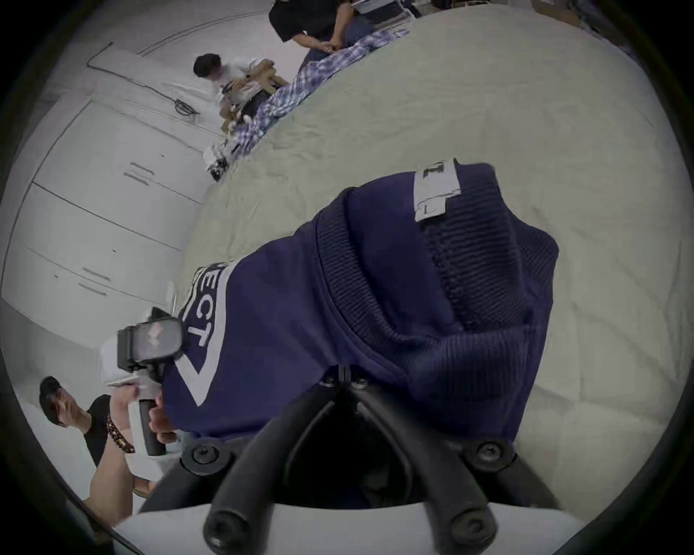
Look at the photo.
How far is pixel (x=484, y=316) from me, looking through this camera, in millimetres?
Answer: 66 mm
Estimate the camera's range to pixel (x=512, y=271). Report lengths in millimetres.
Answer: 62 mm
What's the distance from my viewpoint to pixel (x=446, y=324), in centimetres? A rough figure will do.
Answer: 7 cm
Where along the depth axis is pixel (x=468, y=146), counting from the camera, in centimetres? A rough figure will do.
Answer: 10 cm
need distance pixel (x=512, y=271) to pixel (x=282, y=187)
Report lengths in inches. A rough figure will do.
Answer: 10 in
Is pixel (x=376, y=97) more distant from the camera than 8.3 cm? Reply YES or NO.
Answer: YES
